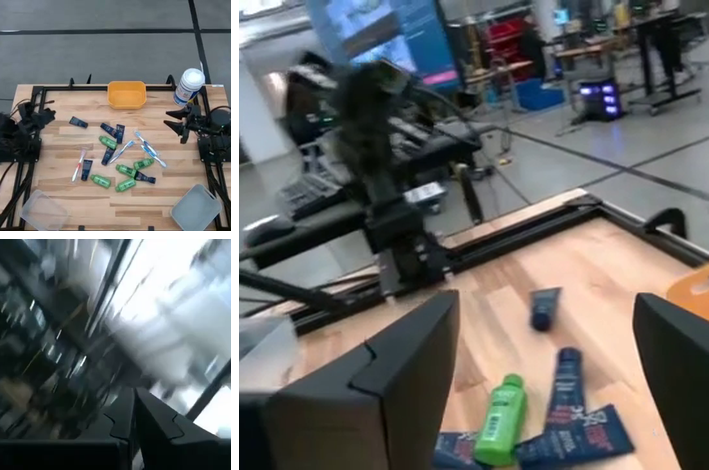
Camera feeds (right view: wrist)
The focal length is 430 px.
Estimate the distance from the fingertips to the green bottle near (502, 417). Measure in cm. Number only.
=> 34.3
